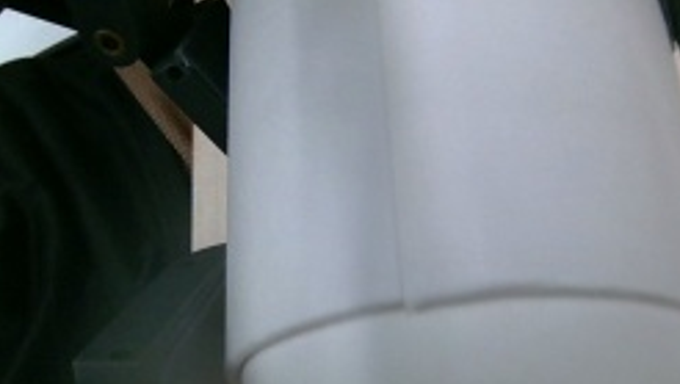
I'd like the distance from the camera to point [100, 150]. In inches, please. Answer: 12 inches.
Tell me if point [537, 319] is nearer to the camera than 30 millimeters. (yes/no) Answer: No.
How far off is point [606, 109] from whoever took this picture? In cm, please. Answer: 6 centimeters.
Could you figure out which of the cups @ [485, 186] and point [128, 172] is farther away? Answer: Point [128, 172].
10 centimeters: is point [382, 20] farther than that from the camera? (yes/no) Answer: No.
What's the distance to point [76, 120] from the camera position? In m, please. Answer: 0.31 meters.
